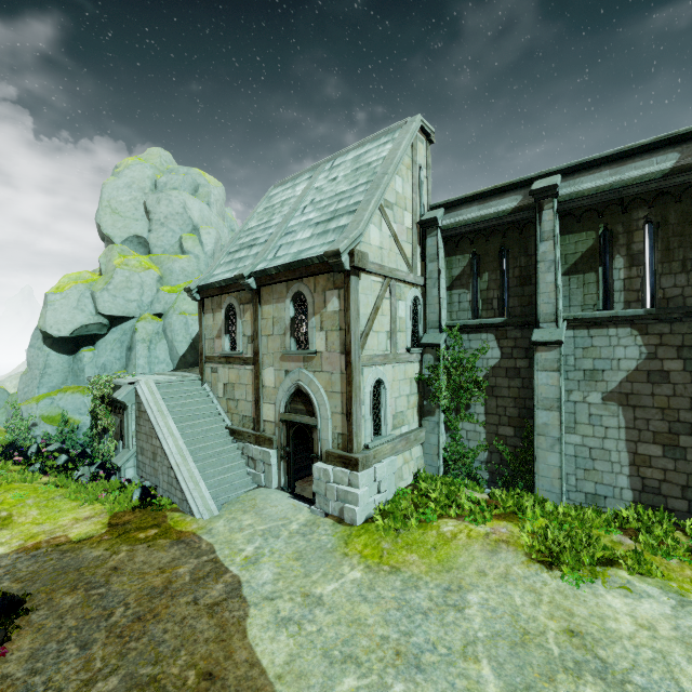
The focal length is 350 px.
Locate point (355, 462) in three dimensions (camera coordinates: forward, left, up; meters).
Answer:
(9.50, -0.25, -3.19)

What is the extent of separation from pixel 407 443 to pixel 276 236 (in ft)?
29.4

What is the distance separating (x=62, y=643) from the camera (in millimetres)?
5930

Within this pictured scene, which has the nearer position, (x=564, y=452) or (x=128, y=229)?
(x=564, y=452)

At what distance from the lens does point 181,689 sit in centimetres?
509

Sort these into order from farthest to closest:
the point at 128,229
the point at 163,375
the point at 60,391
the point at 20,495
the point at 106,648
the point at 128,229, the point at 60,391, the point at 163,375, the point at 20,495, the point at 106,648

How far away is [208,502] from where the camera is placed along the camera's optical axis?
1062cm

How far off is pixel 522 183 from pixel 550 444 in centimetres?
816

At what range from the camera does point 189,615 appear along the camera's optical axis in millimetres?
6496

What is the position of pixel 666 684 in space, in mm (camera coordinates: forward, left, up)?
(4910, -4550, -4810)

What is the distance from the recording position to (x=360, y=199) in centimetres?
1126

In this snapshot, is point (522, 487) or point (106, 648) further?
point (522, 487)

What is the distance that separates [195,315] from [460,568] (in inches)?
702

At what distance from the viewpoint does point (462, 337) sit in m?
12.3

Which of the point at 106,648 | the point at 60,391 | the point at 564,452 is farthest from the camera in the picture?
the point at 60,391

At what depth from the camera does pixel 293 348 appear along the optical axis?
37.5 ft

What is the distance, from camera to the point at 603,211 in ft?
32.5

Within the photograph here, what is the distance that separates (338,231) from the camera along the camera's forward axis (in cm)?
1071

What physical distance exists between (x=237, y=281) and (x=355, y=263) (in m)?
5.55

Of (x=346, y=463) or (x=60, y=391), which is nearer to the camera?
(x=346, y=463)

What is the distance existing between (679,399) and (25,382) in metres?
27.8

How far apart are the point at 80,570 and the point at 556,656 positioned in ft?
31.9

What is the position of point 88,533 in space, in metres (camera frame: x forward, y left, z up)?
(9.52, 7.09, -5.16)
